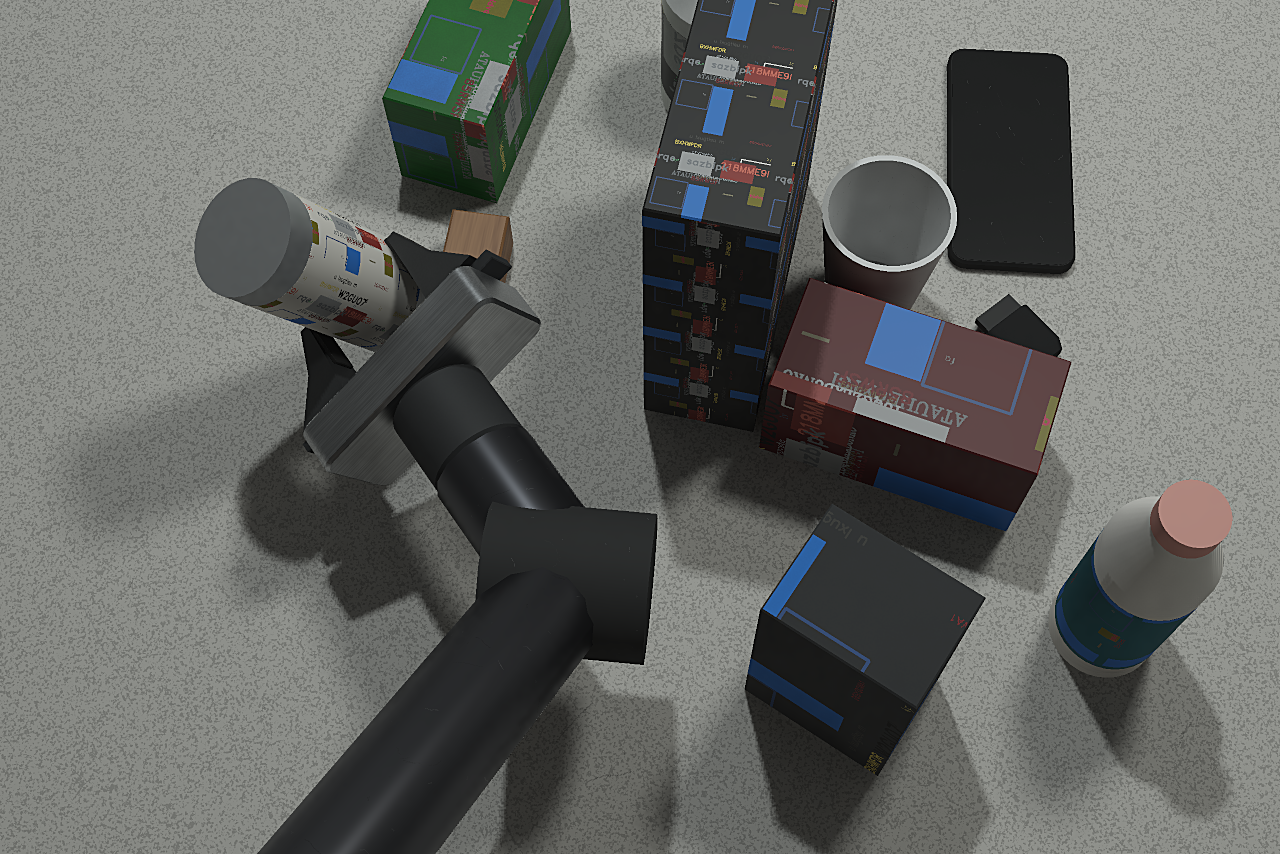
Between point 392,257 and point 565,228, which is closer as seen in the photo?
point 392,257

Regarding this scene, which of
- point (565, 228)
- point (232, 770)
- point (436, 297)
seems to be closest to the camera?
point (436, 297)

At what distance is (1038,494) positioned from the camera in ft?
2.815

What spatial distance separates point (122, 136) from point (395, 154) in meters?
0.156

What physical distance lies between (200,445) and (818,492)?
1.055 ft

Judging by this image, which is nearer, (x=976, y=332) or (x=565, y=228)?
(x=976, y=332)

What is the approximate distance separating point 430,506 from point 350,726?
0.390ft

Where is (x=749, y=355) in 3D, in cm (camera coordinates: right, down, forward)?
(5.2, -3.4, 79.3)

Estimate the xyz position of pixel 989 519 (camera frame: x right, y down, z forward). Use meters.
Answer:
(0.176, 0.047, 0.843)

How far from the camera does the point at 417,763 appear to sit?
604 mm

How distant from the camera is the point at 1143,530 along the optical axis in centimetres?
70.7

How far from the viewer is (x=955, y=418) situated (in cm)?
79.2

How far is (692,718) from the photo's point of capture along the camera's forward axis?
812mm

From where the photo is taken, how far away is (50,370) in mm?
890

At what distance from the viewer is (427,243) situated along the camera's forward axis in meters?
0.920

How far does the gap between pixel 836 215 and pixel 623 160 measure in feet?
0.475

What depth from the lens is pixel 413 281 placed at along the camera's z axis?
2.634 feet
